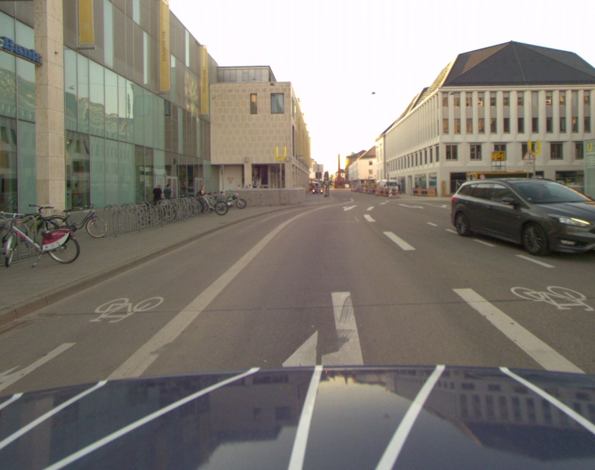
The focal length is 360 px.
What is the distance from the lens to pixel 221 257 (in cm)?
868

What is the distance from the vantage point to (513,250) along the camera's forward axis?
7190 mm

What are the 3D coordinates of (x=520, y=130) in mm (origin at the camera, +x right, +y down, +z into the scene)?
(28931, -13418, 43402)

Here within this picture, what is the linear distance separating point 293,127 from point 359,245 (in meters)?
36.1

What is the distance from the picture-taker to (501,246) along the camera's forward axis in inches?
297

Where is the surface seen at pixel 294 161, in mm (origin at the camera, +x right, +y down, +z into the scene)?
(-225, -9350, 44855)

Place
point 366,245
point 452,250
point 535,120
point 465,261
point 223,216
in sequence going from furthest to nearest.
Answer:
1. point 535,120
2. point 223,216
3. point 366,245
4. point 452,250
5. point 465,261

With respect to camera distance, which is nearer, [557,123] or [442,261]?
[442,261]

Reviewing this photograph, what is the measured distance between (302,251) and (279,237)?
2.48 metres

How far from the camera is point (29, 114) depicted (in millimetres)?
17090

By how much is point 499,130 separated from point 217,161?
34.3 m

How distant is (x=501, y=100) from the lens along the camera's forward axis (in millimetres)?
39908

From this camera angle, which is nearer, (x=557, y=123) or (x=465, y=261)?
(x=465, y=261)

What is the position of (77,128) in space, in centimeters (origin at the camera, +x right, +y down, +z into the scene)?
(-1221, -601, 2032)

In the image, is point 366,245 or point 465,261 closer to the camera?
point 465,261

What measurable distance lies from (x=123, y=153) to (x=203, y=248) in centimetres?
1851

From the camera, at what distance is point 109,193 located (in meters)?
23.7

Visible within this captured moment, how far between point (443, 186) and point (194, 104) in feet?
98.4

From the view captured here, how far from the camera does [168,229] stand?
45.8 ft

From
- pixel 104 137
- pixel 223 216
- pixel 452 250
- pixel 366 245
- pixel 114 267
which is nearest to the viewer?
pixel 114 267

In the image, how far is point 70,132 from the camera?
19.9 metres

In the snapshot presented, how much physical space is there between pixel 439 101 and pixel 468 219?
1537 inches

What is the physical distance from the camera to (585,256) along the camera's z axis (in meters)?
6.80
